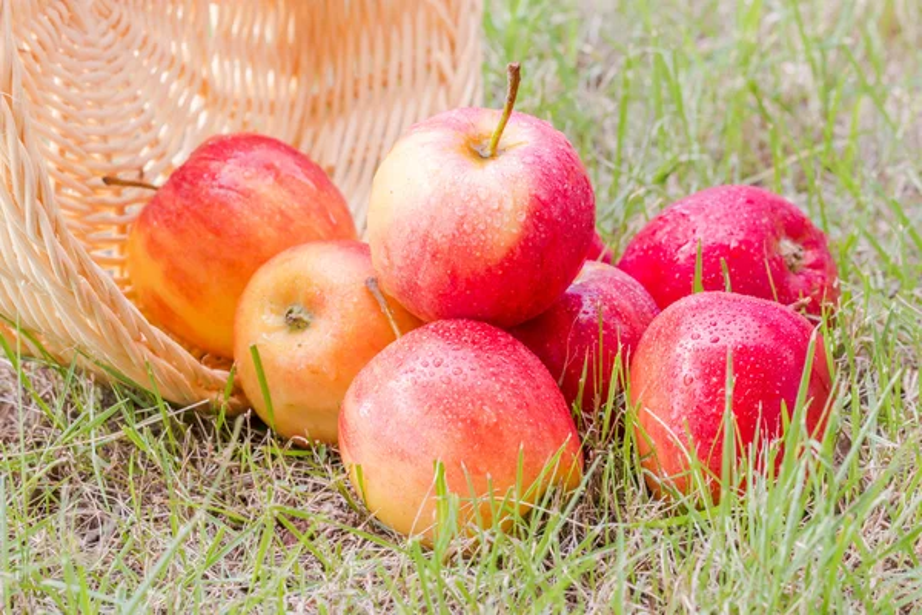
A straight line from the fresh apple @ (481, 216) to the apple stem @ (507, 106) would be 4 cm long.
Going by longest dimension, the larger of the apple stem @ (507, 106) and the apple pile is the apple pile.
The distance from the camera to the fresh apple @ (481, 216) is 53 cm.
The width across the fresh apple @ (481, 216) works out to 7 cm.
